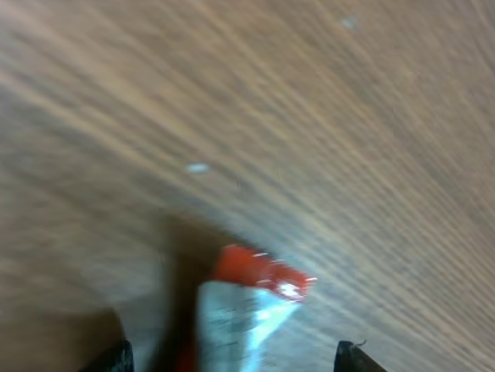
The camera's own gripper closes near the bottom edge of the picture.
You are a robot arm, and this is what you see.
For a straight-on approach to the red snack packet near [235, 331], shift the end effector 0.001 metres right and 0.007 metres up.
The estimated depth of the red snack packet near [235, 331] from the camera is 0.093 metres.
